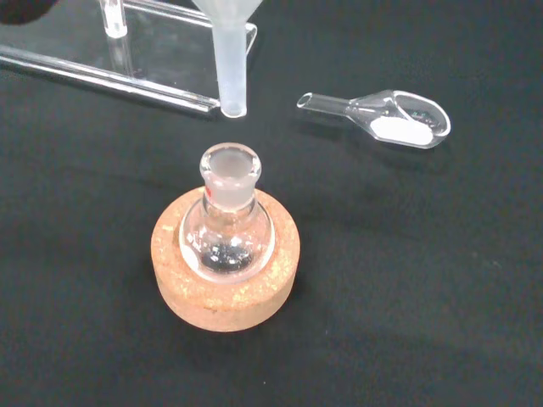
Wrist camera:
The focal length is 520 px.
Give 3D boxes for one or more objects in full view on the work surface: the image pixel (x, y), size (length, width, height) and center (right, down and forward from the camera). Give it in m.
glass weighing funnel: [402, 118], [0.105, 0.028, 0.024], [0.072, -0.062, 0.363] m

